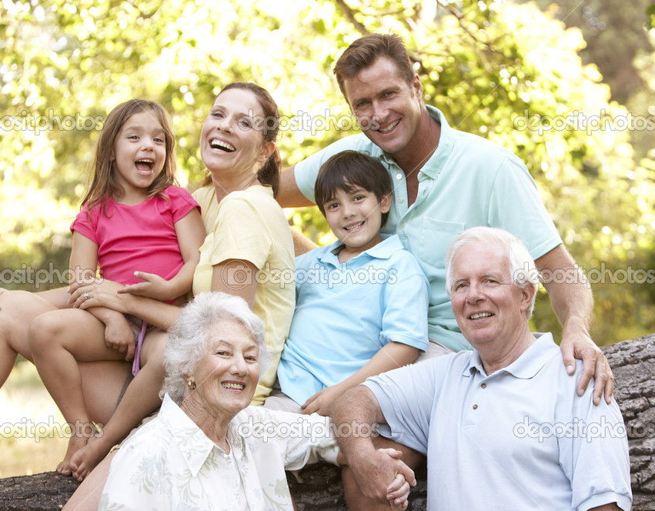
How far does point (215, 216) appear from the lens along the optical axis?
324cm

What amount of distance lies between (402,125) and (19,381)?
12685 mm

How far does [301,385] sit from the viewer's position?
9.41 ft

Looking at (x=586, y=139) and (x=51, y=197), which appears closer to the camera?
(x=586, y=139)

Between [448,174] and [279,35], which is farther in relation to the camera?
[279,35]

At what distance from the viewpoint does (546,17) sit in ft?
27.2

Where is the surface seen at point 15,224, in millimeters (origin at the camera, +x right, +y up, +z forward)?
(-4773, 476, 11166)

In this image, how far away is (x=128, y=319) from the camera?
2.94 m

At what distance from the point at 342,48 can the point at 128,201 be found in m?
3.13

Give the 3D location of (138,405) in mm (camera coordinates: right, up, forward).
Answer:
(-707, -561, 2734)

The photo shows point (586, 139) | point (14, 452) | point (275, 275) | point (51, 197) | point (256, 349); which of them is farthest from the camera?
point (51, 197)

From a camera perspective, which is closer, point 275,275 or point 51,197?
point 275,275

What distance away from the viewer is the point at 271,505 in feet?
7.94

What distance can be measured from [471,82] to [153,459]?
4334mm

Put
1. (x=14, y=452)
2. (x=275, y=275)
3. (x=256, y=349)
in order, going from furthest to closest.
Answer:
(x=14, y=452) → (x=275, y=275) → (x=256, y=349)

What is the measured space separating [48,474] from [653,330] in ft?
25.7

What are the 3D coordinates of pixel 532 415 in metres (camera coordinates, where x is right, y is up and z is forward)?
(0.68, -0.53, 2.47)

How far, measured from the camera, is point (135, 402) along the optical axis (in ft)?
8.95

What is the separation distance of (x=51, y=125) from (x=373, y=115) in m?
5.10

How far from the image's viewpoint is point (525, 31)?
6.49 m

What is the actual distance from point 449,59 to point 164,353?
385 cm

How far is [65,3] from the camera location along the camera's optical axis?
640 cm

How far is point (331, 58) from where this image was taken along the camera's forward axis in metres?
5.68
